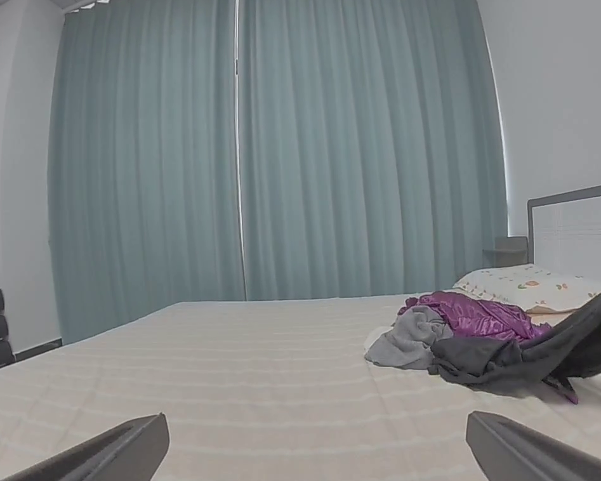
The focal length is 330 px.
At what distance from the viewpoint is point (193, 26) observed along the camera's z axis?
2112 mm

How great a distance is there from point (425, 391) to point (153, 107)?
2.376 meters

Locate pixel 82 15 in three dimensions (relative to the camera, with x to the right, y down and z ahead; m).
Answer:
(-1.914, -1.978, 2.262)

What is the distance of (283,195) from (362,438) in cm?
170.7

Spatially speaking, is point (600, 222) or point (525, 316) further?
point (600, 222)

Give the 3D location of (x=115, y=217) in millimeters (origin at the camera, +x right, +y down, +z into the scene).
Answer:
(-1324, -176, 2189)

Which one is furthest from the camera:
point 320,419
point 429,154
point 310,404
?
point 429,154

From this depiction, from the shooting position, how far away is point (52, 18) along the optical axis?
2.139 metres

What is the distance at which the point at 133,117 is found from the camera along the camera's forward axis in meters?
2.169

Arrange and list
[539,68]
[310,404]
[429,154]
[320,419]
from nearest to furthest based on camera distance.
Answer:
[320,419] < [310,404] < [539,68] < [429,154]

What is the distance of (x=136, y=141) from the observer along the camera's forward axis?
2165mm

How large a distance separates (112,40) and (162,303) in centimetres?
209.9

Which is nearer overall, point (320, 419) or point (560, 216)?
point (320, 419)

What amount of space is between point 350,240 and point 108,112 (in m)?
2.003

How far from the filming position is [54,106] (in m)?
2.274

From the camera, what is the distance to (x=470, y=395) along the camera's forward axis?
515 millimetres

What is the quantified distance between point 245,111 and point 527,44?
170.6 cm

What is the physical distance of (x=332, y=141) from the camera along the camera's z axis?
6.533 ft

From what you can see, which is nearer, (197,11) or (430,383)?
(430,383)

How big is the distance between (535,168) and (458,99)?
2.285ft

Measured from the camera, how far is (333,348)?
2.824ft

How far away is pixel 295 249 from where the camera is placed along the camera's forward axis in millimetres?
2024

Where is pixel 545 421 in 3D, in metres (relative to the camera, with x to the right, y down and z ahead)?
(0.376, 0.275, 0.384)
